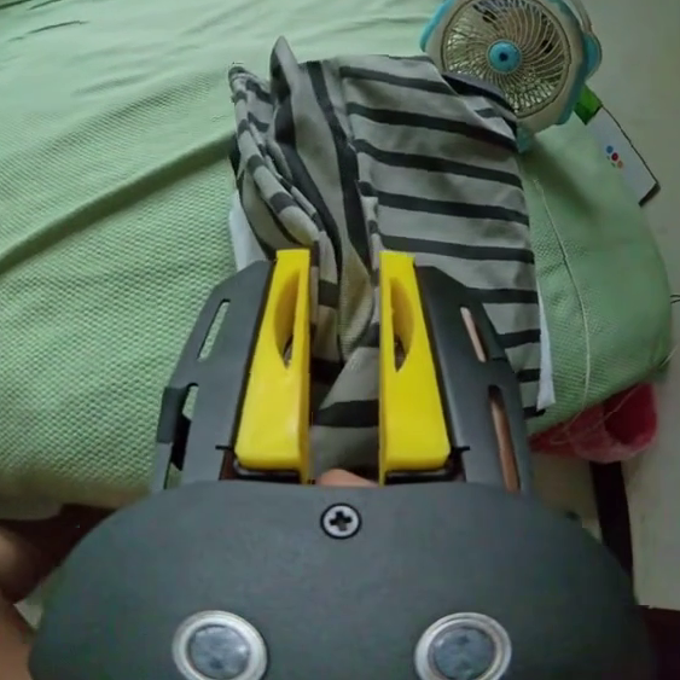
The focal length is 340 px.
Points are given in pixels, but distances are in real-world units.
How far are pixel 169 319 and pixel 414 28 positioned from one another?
82.3 cm

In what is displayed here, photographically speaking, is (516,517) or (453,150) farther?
(453,150)

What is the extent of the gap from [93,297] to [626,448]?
39.29 inches

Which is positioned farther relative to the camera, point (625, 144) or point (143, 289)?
point (625, 144)

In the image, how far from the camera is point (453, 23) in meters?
0.34

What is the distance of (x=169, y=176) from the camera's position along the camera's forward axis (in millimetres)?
341

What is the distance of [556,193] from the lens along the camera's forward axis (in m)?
0.47

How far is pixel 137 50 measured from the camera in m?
0.39

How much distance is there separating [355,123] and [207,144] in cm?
22.7

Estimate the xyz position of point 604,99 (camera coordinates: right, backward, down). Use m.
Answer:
(0.726, -0.572, -0.604)

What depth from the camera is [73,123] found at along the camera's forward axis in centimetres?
32.9

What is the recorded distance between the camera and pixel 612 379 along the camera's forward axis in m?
0.44

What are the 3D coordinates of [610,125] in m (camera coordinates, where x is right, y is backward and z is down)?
(0.723, -0.582, -0.523)

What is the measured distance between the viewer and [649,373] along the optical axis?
0.47 metres

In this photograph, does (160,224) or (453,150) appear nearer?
(453,150)

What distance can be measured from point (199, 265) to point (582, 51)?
23.72 inches

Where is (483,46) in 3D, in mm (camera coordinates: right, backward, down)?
(218, -345, -427)

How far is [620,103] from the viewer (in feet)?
1.76

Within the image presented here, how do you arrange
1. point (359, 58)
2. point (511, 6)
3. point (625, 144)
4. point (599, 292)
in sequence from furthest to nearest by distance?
point (625, 144) → point (599, 292) → point (511, 6) → point (359, 58)

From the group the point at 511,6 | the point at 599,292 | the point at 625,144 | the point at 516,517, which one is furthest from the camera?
the point at 625,144

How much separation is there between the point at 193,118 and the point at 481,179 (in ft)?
1.29

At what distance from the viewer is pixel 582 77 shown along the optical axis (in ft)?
1.04

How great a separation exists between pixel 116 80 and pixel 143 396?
494 mm
